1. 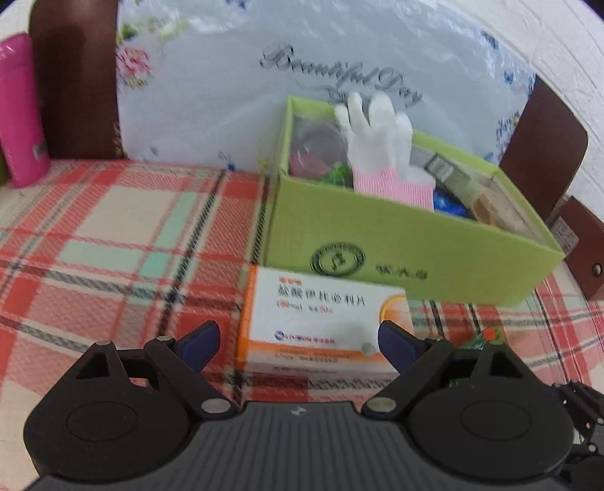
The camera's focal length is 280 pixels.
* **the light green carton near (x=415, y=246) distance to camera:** 169 mm.
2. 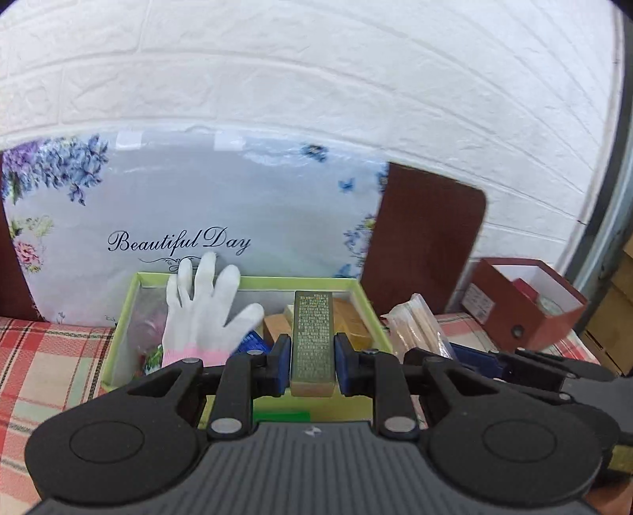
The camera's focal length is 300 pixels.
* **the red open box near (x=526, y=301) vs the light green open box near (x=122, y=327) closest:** The light green open box.
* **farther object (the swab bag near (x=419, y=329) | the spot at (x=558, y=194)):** The spot at (x=558, y=194).
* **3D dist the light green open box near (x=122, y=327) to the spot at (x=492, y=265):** 557 mm.
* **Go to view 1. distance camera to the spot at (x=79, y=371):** 64 mm.
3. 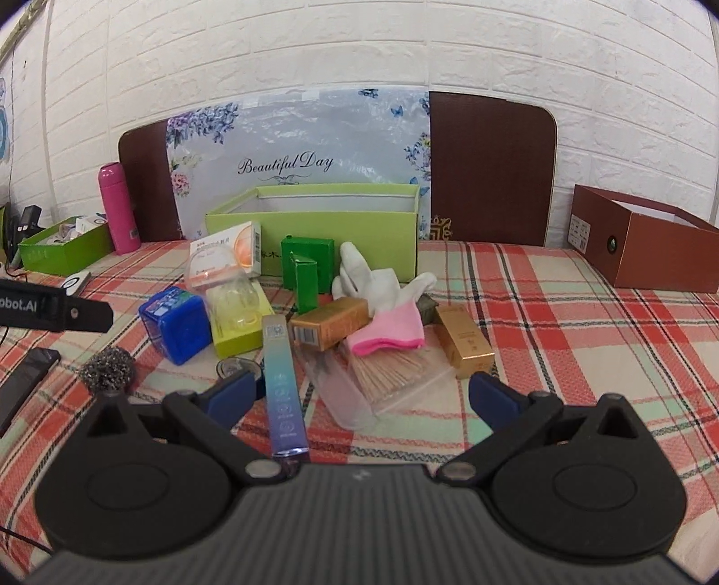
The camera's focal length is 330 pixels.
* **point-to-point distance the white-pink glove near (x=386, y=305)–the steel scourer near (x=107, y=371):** 267 mm.
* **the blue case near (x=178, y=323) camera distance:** 274 mm.
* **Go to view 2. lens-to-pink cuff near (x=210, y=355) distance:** 252 mm.
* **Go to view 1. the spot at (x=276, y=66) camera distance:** 224 mm.
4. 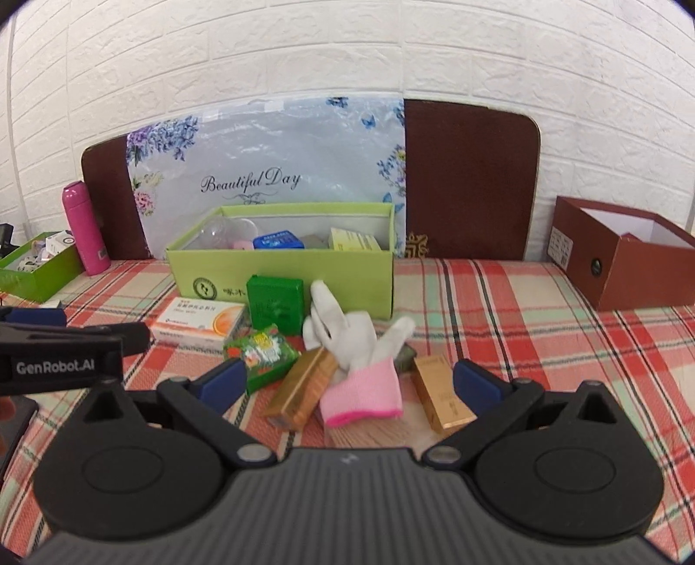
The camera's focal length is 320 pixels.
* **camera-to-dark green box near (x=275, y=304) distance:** 337 mm.
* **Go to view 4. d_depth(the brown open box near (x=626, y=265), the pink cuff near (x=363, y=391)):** 50 mm.
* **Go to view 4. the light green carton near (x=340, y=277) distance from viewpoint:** 339 mm.
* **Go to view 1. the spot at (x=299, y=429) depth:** 52 mm.
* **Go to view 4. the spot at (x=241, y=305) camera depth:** 368 mm.
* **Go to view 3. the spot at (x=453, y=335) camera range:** 280 mm.
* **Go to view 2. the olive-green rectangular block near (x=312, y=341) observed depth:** 146 mm.
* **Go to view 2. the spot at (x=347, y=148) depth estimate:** 320 mm.
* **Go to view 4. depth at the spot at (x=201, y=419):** 66 mm.
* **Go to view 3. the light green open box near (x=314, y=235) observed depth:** 387 mm.
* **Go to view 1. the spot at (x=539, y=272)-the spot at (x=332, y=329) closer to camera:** The spot at (x=332, y=329).
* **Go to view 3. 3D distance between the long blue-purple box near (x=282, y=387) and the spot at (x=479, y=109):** 472 mm.
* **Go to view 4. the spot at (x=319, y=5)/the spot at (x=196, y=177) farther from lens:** The spot at (x=196, y=177).
